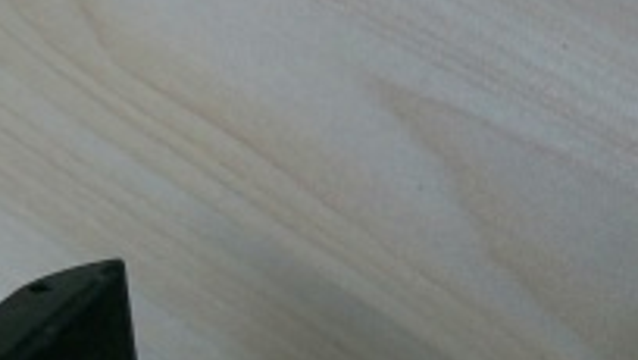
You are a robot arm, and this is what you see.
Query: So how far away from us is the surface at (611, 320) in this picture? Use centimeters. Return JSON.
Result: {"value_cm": 11.0}
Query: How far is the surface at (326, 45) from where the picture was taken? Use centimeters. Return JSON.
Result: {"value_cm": 12.9}
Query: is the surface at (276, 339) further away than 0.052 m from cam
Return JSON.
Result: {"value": true}
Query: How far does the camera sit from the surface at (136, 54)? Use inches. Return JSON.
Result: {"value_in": 5.3}
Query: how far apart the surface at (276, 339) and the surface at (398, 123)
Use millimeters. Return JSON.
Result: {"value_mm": 44}
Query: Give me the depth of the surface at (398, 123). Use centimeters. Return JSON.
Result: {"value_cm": 12.3}
